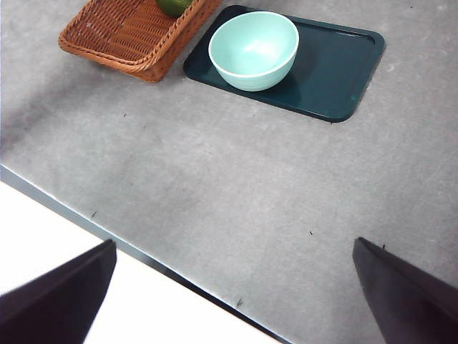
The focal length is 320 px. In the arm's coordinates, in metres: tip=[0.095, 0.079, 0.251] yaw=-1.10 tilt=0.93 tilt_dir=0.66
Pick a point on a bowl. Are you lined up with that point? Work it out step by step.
Bowl: at (253, 46)
Where the gripper would land if it went straight down: (289, 319)
Offset right in the image ≈ -0.021 m
Offset up in the image ≈ 0.360 m
Image right, in the arm's axes = (cos(yaw), sin(yaw)) = (cos(-1.10), sin(-1.10)) = (0.454, -0.891)
Image up, in the arm's axes = (-sin(yaw), cos(yaw)) = (0.891, 0.454)
Move = offset right × image right + offset up × image up = -0.021 × (0.454, -0.891) + 0.360 × (0.891, 0.454) = (0.311, 0.182) m
Goal = tip + move = (0.095, 0.079) + (0.311, 0.182) = (0.406, 0.261) m
Length of the move = √(0.311² + 0.182²) = 0.360 m
Lined up (within 0.02 m)? 0.360 ≥ 0.02, so no
